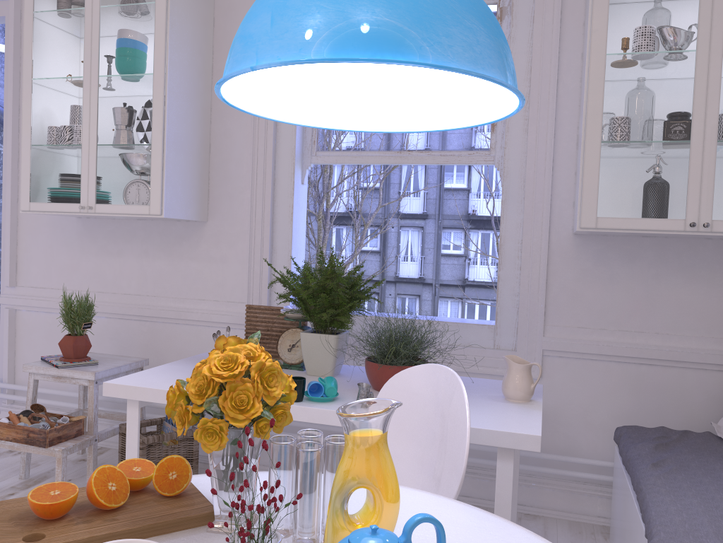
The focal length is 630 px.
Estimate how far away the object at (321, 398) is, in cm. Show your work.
Edge pixels: (304, 394), (337, 396)
Actual span ≈ 11.1 cm
Apparent span = √((337 - 304)² + (396 - 394)²) = 33 px
Distance from the camera = focal length · actual span / apparent span = 630 · 11.1 / 33 = 211.9 cm
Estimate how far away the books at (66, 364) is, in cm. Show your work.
Edge pixels: (42, 361), (97, 361)
Actual span ≈ 26.1 cm
Apparent span = 97 - 42 = 55 px
Distance from the camera = focal length · actual span / apparent span = 630 · 26.1 / 55 = 299.0 cm
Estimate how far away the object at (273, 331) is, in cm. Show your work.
Edge pixels: (246, 305), (278, 359)
Actual span ≈ 28.4 cm
Apparent span = √((278 - 246)² + (359 - 305)²) = 63 px
Distance from the camera = focal length · actual span / apparent span = 630 · 28.4 / 63 = 284.0 cm
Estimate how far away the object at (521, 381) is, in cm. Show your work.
Edge pixels: (517, 356), (517, 402)
Actual span ≈ 16.5 cm
Apparent span = 402 - 356 = 46 px
Distance from the camera = focal length · actual span / apparent span = 630 · 16.5 / 46 = 226.0 cm
